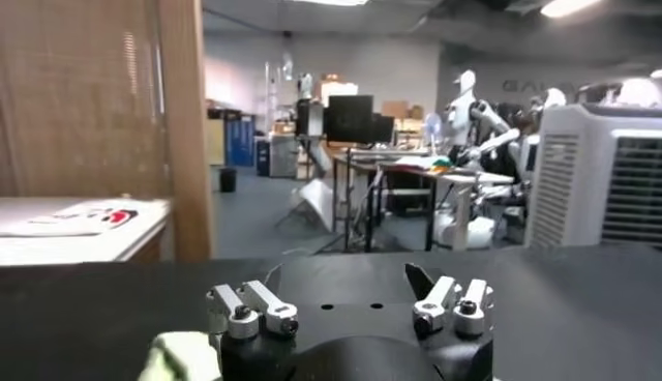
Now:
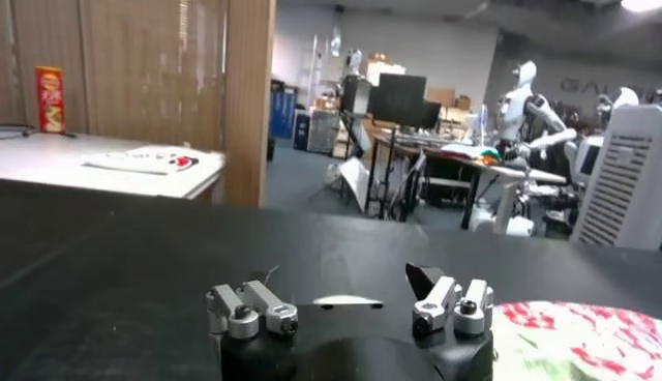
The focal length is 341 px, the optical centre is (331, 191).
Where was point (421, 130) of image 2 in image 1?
[378, 145]
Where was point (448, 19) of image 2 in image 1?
[391, 35]
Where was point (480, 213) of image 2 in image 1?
[443, 219]
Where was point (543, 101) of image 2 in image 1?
[485, 106]
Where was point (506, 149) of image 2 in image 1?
[458, 155]
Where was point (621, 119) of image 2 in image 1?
[550, 119]
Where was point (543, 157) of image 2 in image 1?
[493, 158]
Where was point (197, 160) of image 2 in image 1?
[135, 213]
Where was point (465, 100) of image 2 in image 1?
[418, 110]
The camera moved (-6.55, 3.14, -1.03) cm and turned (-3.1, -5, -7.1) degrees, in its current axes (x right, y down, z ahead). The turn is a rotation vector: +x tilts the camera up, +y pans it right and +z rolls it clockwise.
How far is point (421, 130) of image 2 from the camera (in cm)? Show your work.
In image 1: (378, 145)
Lens distortion: small
Without the rotation = (378, 145) rotated by (3.1, 5, 7.1) degrees = (416, 133)
Shift in x = 416 − 421 = -5 px, too small to triangulate
Depth ≈ 405.4 cm
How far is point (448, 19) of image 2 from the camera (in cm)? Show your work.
In image 1: (391, 35)
Lens distortion: small
Without the rotation = (391, 35) rotated by (3.1, 5, 7.1) degrees = (445, 19)
Shift in x = 445 − 448 = -3 px, too small to triangulate
Depth ≈ 674.2 cm
